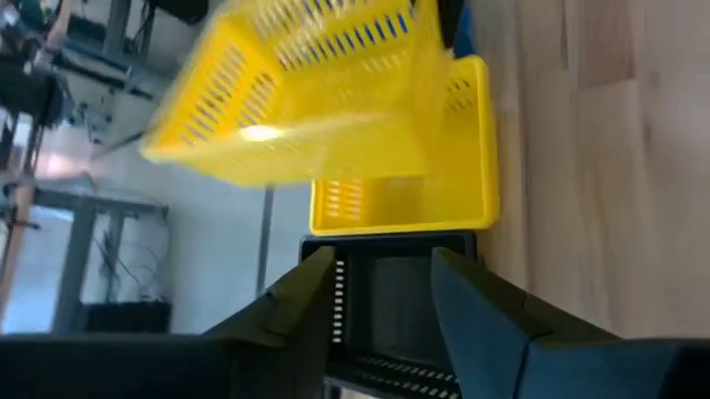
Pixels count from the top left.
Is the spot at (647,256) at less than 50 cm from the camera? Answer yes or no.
yes
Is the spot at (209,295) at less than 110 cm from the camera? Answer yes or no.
no
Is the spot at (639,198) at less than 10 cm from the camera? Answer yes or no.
no
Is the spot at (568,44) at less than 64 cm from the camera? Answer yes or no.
yes
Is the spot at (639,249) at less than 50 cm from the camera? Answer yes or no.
yes
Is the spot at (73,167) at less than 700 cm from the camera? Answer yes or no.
yes
